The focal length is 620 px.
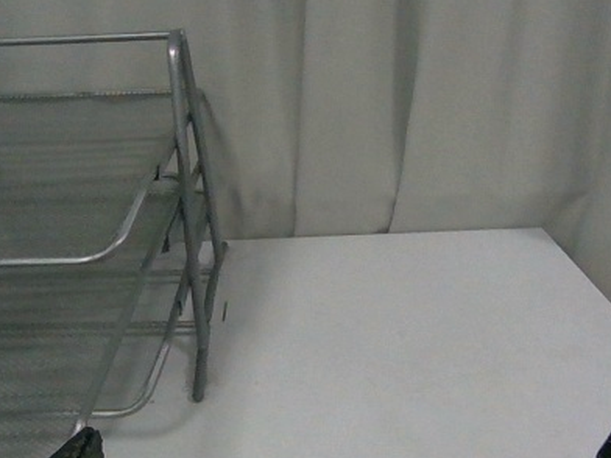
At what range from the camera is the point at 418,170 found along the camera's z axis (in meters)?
0.722

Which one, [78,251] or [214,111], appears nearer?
[78,251]

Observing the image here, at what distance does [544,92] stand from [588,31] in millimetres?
70

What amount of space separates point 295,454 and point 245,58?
1.336 ft

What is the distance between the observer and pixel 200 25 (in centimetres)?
63.7

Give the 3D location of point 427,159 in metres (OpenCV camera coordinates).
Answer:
(0.137, -0.077, 0.716)

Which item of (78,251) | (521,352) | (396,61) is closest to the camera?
(78,251)

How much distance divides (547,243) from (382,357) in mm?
312

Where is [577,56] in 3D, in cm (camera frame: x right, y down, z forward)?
(28.6, -18.1, 68.5)

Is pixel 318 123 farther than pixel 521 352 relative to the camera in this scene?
Yes

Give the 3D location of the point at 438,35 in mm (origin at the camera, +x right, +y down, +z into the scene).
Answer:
(132, -193, 647)

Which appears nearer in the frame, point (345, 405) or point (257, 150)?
point (345, 405)

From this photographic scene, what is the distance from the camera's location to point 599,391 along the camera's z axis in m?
0.503

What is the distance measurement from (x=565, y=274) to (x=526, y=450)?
291 millimetres

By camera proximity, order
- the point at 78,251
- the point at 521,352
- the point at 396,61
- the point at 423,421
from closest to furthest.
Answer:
the point at 78,251 → the point at 423,421 → the point at 521,352 → the point at 396,61

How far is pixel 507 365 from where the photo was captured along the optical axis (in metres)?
0.538

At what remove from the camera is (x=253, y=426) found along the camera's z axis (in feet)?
1.540

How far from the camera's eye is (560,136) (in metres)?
0.724

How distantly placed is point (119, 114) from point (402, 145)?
311 mm

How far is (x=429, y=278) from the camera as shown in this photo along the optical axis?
0.679m

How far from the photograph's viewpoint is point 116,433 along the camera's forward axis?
46.1cm

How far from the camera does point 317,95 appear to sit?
2.212ft

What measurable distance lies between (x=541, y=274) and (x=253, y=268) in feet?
1.041
